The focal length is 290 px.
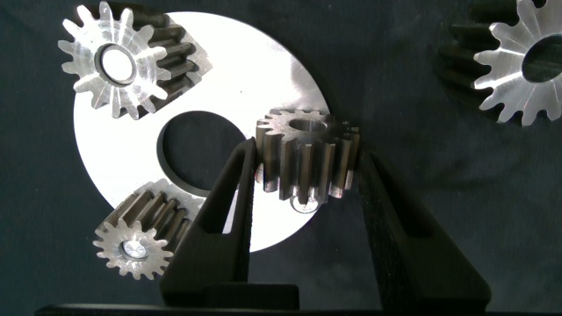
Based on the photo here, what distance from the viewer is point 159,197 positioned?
153mm

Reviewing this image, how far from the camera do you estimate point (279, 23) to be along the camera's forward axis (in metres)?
0.127

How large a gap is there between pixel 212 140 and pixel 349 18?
0.089 meters

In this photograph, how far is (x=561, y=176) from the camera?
15.5 centimetres

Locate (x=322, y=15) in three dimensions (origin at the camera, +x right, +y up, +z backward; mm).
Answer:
(18, 63, -125)

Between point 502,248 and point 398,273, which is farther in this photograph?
point 502,248

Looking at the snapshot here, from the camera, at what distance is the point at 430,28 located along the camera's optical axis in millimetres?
125

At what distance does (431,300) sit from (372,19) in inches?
4.40

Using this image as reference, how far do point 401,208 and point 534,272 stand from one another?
169 mm

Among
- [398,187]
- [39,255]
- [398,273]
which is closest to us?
[398,273]

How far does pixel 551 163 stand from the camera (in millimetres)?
152

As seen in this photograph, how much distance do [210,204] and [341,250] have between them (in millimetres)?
123

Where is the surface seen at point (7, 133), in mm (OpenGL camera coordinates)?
(-152, 13, -157)

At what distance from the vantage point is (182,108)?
0.136 meters

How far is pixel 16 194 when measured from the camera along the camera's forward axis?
175 millimetres

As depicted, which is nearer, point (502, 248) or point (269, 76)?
point (269, 76)

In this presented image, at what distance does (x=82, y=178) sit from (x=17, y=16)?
8.6cm

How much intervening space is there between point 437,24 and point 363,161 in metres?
0.074

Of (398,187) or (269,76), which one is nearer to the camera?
(398,187)

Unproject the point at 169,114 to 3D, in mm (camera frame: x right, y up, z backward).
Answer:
(-54, 21, -138)

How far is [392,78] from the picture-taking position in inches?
5.33

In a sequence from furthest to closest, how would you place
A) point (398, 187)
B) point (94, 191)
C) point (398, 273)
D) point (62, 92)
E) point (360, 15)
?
point (94, 191) > point (62, 92) > point (360, 15) > point (398, 187) > point (398, 273)

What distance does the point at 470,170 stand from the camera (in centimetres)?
15.5
